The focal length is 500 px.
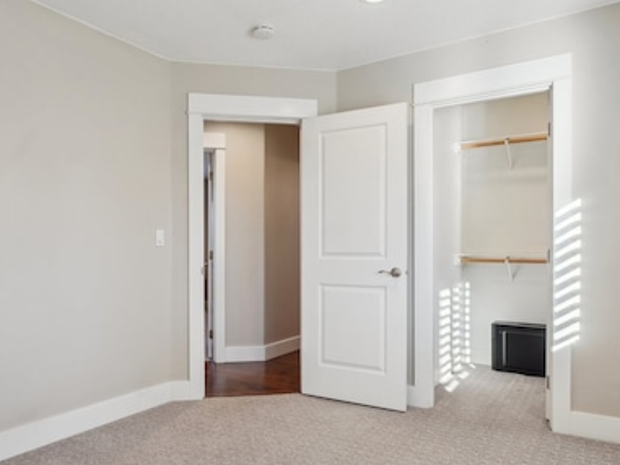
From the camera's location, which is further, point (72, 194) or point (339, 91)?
point (339, 91)

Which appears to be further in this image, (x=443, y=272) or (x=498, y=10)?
(x=443, y=272)

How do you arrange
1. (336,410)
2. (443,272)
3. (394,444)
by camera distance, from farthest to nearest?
(443,272)
(336,410)
(394,444)

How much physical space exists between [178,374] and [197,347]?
250mm

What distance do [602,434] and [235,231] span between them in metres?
3.26

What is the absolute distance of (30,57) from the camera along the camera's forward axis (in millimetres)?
2656

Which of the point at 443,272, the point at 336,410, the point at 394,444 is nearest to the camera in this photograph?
the point at 394,444

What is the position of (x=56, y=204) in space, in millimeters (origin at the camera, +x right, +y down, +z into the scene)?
(-1480, -166, 2768)

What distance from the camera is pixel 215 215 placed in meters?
4.79

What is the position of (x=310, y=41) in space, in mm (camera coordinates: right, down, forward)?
(-17, -1272, 3430)

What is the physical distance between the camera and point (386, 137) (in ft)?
11.7

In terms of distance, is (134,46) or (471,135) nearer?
(134,46)

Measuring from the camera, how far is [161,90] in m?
3.57

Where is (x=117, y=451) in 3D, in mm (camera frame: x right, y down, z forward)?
(-1055, 1201, 2583)

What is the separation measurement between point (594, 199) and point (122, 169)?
2.89 meters

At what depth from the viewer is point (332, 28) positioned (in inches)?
128

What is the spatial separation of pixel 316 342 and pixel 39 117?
7.88ft

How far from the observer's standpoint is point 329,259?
3745 millimetres

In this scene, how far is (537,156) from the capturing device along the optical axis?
4780 mm

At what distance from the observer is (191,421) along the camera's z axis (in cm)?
310

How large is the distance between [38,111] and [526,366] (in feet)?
14.1

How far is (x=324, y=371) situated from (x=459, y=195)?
234 cm

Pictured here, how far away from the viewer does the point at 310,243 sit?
3819mm
